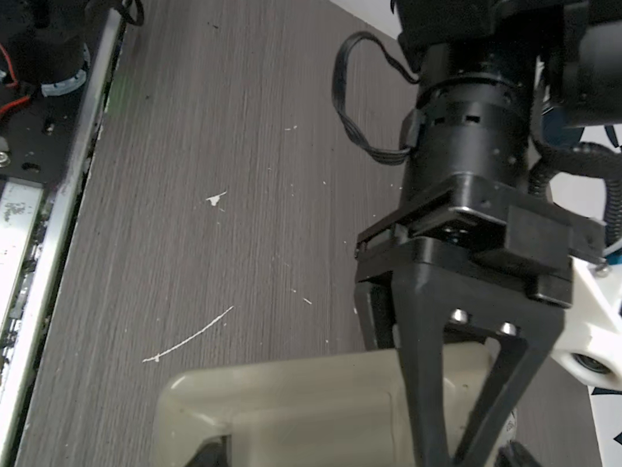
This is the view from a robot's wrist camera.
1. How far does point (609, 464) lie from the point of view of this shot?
about 55.3 cm
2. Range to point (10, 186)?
about 32.5 cm
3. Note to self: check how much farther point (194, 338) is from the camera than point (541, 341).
about 21.0 cm
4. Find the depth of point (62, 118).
about 34.4 cm
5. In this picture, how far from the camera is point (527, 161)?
about 16.0 cm
